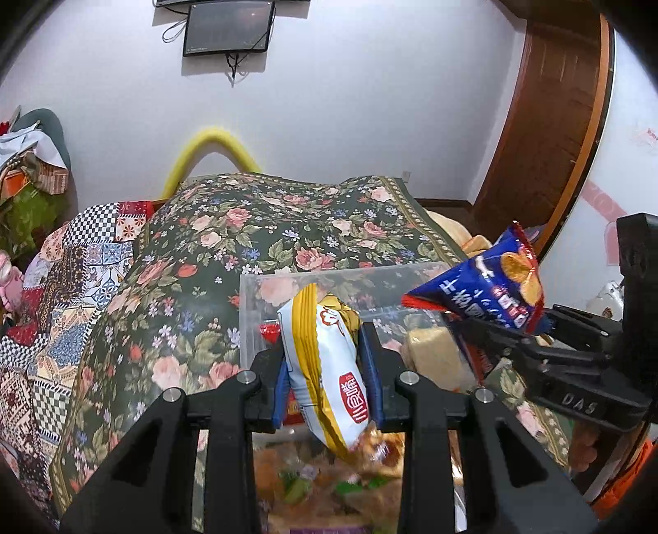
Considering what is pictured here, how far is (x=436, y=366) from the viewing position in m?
0.232

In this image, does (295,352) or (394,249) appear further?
(394,249)

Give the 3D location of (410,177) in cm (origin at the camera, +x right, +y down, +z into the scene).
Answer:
(59.3, -65.0, 172.2)

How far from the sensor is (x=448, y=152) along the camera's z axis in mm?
1664

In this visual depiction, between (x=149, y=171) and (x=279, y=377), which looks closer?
(x=279, y=377)

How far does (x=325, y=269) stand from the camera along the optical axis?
0.359 m

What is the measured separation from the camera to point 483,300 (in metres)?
0.135

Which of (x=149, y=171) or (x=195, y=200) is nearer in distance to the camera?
(x=195, y=200)

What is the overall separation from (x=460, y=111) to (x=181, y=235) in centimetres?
192.5

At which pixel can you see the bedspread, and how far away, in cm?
(255, 230), 38.1 cm

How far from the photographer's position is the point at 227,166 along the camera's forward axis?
120.5 centimetres

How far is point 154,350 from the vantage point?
0.732 ft

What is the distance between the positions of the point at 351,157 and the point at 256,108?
65.5 centimetres

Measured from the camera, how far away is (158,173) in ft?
3.460

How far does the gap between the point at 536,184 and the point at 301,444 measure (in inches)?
84.33

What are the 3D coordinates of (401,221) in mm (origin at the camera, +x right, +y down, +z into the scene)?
(154, -96, 526)

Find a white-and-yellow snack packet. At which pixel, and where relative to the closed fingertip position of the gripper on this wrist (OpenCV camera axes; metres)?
(325,370), offset (-0.001, 0.005, -0.039)

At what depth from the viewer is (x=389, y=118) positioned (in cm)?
133.5

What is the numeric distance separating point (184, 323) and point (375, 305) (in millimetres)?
244
